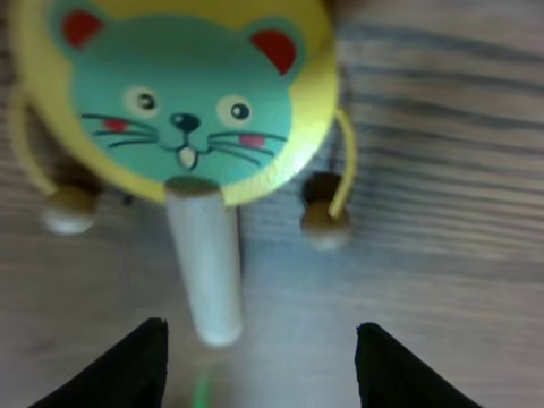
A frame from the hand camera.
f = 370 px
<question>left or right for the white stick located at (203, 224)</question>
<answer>Left, that's it.</answer>
